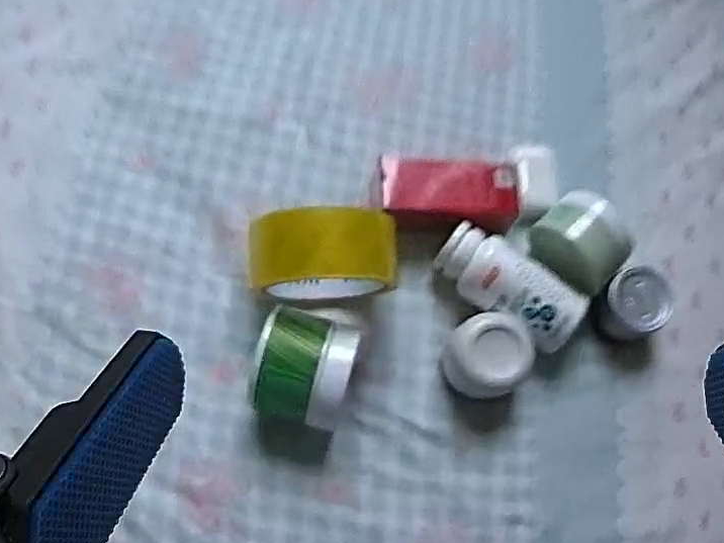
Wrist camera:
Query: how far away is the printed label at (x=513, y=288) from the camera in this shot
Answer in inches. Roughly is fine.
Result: Maybe 17 inches.
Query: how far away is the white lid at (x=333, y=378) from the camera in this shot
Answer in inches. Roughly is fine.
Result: Maybe 14 inches.
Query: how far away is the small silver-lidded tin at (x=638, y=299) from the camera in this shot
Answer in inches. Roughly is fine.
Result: Maybe 18 inches.
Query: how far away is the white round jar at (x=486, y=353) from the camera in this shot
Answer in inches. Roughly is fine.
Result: Maybe 16 inches.
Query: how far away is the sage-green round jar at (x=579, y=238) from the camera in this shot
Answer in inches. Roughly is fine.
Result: Maybe 18 inches.
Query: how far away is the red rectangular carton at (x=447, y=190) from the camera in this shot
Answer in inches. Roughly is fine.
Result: Maybe 18 inches.
